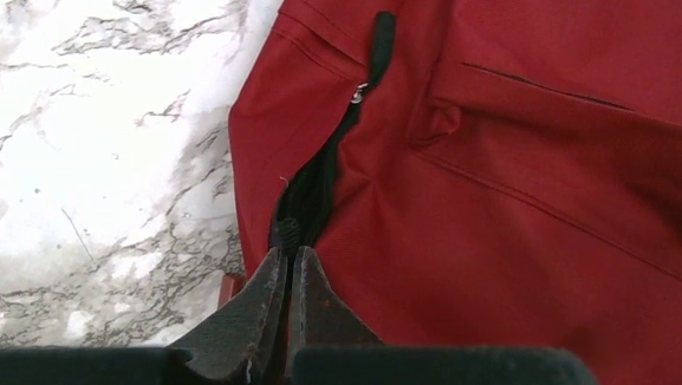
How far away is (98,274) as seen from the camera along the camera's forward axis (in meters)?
0.265

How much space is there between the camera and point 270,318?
93 mm

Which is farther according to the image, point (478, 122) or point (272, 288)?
point (478, 122)

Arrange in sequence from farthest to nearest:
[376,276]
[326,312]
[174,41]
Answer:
1. [174,41]
2. [376,276]
3. [326,312]

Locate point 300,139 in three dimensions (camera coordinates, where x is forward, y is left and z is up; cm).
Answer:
(25.4, 2.0, 2.6)

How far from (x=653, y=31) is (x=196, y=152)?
0.851 feet

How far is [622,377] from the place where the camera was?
250 millimetres

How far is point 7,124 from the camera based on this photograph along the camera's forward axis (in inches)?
10.26

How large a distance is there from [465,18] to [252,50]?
0.117 meters

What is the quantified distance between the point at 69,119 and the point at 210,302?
125 mm

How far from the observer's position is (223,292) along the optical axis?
272 millimetres

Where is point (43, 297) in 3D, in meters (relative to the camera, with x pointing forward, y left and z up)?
(0.258, 0.156, -0.055)

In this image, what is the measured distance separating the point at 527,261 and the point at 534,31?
0.119m

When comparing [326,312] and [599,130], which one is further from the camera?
[599,130]

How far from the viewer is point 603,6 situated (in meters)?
0.283

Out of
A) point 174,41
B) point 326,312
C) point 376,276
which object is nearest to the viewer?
point 326,312

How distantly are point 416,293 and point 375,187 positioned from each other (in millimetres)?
56

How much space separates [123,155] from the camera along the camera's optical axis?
27.2 cm

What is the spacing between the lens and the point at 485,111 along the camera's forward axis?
255 mm

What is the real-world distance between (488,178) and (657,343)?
114 mm

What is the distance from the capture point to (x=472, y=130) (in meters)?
0.261

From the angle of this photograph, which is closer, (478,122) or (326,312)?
(326,312)

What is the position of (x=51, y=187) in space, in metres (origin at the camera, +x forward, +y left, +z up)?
(0.263, 0.154, 0.003)
